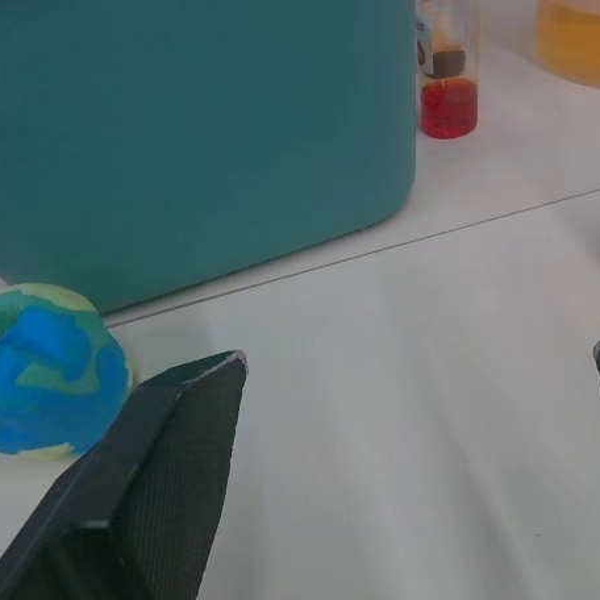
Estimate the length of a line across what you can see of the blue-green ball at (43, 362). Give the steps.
Actual size ~ 6.6 cm
Edge pixels: (43, 284), (43, 450)
Apparent size = 450 - 284 = 166 px
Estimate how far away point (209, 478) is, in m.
0.078
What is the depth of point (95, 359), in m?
0.196
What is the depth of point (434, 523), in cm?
17.8
